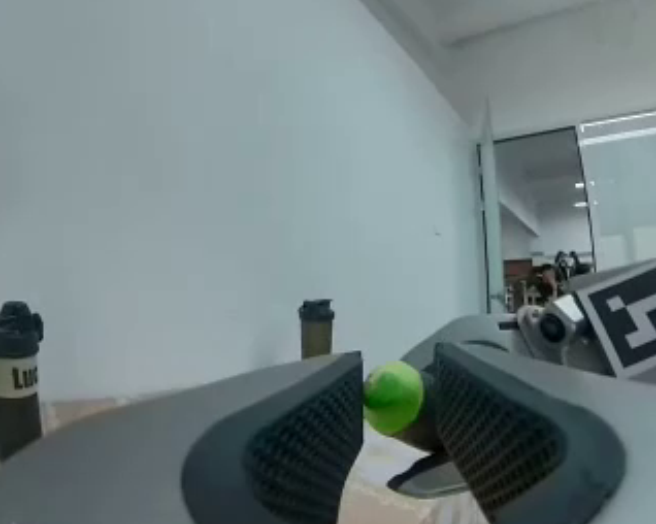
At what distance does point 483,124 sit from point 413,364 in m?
2.560

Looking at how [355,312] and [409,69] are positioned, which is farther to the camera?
[409,69]

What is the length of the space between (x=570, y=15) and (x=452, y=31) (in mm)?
1020

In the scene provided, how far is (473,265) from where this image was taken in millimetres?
1831

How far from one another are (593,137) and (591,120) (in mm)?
135

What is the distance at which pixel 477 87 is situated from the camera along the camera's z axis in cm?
213.6

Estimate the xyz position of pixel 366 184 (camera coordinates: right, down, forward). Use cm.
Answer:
(14.3, -29.8, 117.4)

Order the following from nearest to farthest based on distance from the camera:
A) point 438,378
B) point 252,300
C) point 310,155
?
1. point 438,378
2. point 252,300
3. point 310,155

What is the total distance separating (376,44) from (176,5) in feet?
3.139

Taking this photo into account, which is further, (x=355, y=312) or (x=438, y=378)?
(x=355, y=312)

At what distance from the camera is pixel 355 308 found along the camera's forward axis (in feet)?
3.693

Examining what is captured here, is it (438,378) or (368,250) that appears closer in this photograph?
(438,378)

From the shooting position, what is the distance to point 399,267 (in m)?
1.307

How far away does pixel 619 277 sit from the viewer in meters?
0.150

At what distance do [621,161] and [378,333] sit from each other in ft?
7.171

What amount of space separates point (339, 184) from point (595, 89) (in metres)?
2.213

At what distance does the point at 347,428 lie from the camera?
0.107 metres

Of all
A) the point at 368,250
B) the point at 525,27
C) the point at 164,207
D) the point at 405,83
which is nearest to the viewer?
the point at 164,207

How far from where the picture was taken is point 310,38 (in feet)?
3.142

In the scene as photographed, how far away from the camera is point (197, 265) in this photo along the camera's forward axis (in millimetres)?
759

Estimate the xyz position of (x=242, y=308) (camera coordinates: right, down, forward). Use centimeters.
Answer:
(-22.3, 12.3, 84.1)

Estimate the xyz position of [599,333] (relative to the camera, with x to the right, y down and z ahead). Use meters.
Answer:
(0.156, 0.051, 0.144)

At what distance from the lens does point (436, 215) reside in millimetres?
1532
